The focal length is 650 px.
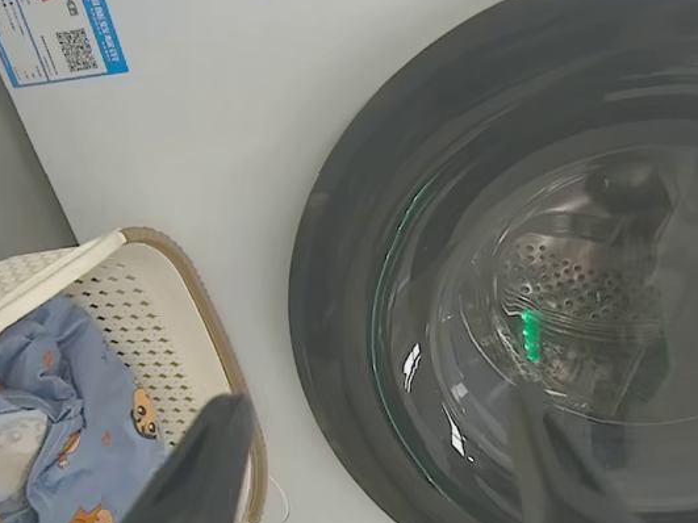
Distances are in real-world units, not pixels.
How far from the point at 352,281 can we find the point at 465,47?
16.4 centimetres

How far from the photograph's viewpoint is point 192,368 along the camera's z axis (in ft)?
1.766

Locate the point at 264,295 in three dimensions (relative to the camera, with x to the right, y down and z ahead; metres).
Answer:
(-0.064, 0.026, 0.496)

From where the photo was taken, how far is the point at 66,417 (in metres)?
0.409

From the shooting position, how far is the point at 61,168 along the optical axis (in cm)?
48.9

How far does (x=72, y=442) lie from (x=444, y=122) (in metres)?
0.299

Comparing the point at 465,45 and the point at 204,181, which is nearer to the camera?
the point at 465,45

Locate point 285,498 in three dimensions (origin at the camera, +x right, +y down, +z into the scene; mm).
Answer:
(-62, 229, 623)

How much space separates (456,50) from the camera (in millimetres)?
343

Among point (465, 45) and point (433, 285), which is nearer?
point (465, 45)

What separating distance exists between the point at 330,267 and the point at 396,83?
127 millimetres

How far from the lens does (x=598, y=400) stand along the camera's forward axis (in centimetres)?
51.3

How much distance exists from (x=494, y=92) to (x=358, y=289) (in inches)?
6.13

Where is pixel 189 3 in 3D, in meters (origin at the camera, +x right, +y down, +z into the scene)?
(-0.094, -0.152, 0.396)

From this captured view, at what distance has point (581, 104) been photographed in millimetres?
349

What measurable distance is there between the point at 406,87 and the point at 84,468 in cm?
32.1

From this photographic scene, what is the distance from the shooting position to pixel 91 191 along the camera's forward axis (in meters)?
0.493

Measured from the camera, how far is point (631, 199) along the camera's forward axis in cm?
42.7

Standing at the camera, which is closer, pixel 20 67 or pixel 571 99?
pixel 571 99

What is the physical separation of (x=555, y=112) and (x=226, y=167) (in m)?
0.216

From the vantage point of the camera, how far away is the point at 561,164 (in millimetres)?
395
